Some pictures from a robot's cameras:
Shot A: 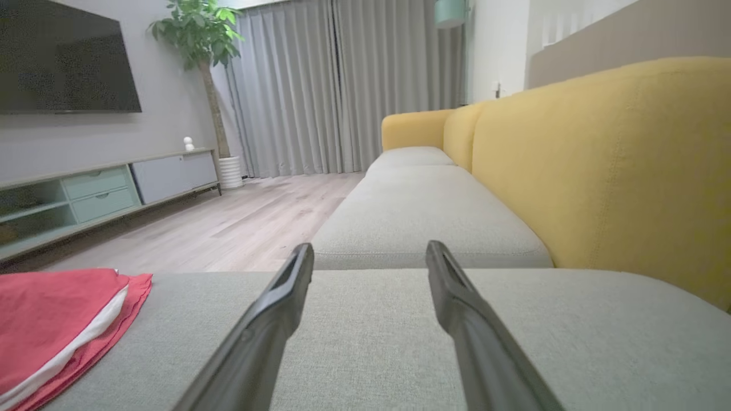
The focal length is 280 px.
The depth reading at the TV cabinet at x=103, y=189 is 5.9 feet.
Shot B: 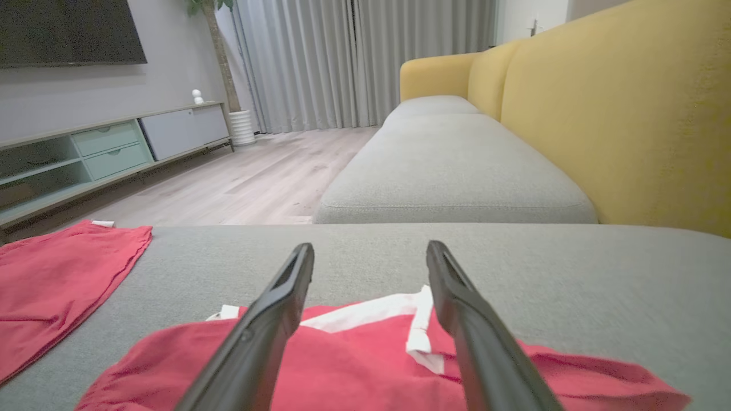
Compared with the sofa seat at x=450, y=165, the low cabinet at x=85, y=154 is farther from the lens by 3.2 feet.
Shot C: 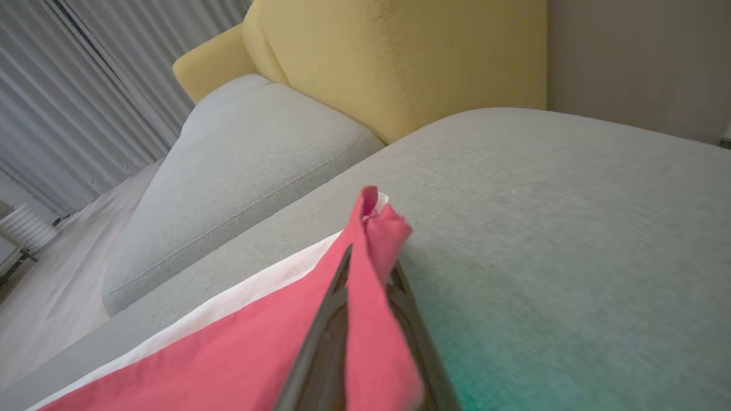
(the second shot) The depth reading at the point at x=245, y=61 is 11.3 feet.
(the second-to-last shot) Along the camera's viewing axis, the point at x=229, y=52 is 10.3 feet out.
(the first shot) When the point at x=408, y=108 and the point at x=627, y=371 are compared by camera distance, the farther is the point at x=408, y=108.
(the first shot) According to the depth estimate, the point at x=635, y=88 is 1.4 feet from the camera.
